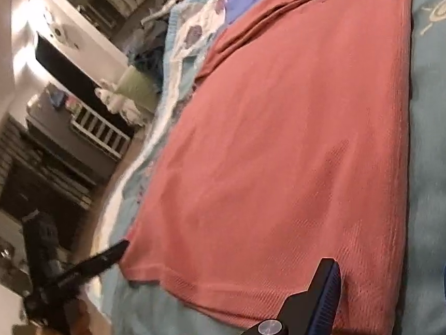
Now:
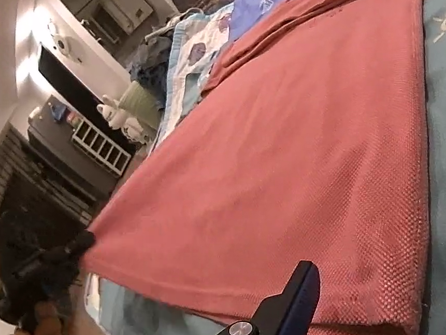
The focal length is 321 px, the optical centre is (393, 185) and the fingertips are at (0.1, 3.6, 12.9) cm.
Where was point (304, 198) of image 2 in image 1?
[288, 197]
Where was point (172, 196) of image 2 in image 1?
[167, 188]
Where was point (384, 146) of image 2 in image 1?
[366, 146]
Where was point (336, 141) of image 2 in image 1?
[321, 138]
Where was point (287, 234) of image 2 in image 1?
[272, 233]
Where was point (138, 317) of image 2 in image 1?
[137, 308]
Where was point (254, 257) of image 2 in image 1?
[242, 255]
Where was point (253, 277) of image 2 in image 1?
[243, 275]
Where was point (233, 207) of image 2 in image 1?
[223, 202]
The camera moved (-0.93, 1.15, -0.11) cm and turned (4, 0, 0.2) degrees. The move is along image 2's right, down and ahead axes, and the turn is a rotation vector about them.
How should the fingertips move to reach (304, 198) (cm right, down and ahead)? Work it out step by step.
Match in image 1: (288, 197)
Lens distortion: small
Corrected for the turn = (288, 197) rotated by (-4, 0, -0.2) degrees = (288, 220)
Disparity in y = 220 - 198 = 22 px
Pixels from centre = 220 - 185 = 35 px
Depth = (focal length × move down - pixels from centre × move ahead) / disparity = (321 × 1.15 - 35 × (-0.11)) / 22 = (369.15 - (-3.85)) / 22 = 373 / 22 = 17.0 cm
Right of the camera ≈ -4.9 cm
Down from the camera ≈ 0.7 cm
Offset = (right, down, depth) - fingertips = (-4.9, 0.7, 17.0) - (0.1, 3.6, 12.9) = (-5.0, -2.9, 4.1) cm
Between the fingers? no
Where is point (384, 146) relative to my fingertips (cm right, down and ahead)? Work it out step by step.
Match in image 1: (366, 146)
Lens distortion: small
Corrected for the turn = (366, 146) rotated by (-4, 0, -0.2) degrees = (366, 169)
Disparity in y = 169 - 146 = 23 px
Pixels from centre = 169 - 185 = -16 px
Depth = (focal length × move down - pixels from centre × move ahead) / disparity = (321 × 1.15 - (-16) × (-0.11)) / 23 = (369.15 - 1.76) / 23 = 367.39 / 23 = 16.0 cm
Right of the camera = (x - centre x) × depth / focal length = (384 - 393) × 16.0 / 321 = -0.4 cm
Down from the camera = (y - centre y) × depth / focal length = (146 - 185) × 16.0 / 321 = -1.9 cm
Offset = (right, down, depth) - fingertips = (-0.4, -1.9, 16.0) - (0.1, 3.6, 12.9) = (-0.5, -5.5, 3.1) cm
Between the fingers? no
